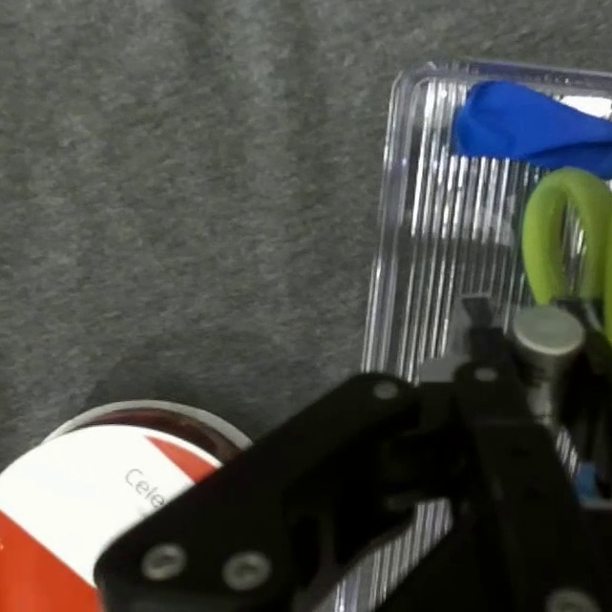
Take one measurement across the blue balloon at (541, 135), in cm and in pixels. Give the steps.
True size ≈ 2.2 cm
Edges: (536, 167), (548, 97)
Size in the image = √((548 − 536)² + (167 − 97)²) = 71 px
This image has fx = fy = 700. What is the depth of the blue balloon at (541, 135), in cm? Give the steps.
Distance = focal length × true size / size in the image = 700 × 2.2 / 71 = 21.7 cm
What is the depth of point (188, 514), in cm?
9.0
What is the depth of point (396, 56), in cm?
22.4
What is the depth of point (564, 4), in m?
0.222
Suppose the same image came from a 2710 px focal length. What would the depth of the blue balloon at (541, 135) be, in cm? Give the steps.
Distance = focal length × true size / size in the image = 2710 × 2.2 / 71 = 84.0 cm
